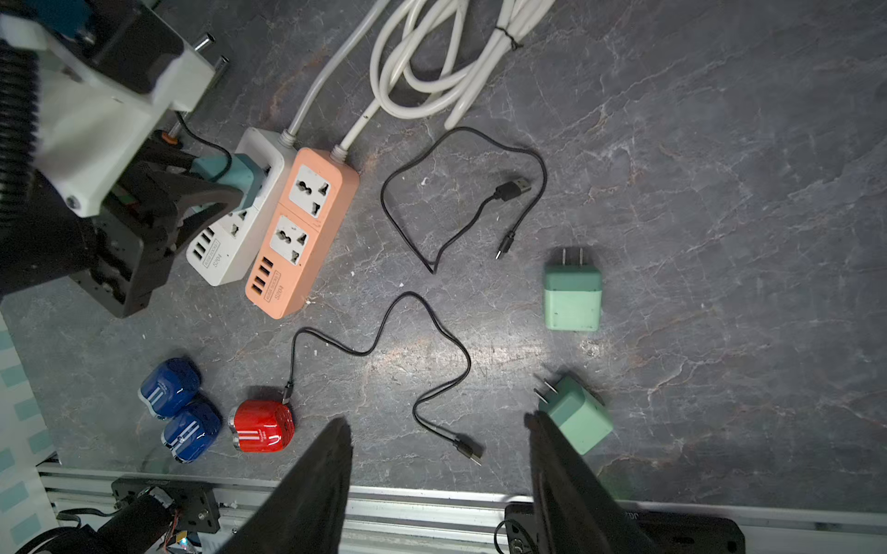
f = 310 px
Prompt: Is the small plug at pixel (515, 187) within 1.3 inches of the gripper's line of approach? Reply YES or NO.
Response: NO

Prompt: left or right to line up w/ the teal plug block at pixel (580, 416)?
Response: To reach the teal plug block at pixel (580, 416), the hand has to go right.

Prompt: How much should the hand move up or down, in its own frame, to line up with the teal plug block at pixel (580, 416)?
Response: The gripper's vertical error to the teal plug block at pixel (580, 416), expressed in its own frame, is 5.1 inches down.

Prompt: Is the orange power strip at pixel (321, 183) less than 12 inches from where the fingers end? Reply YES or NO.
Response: YES

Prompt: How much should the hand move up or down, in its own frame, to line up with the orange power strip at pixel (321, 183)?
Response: The up/down offset of the orange power strip at pixel (321, 183) from the tool axis, in the gripper's frame, is 1.1 inches up.

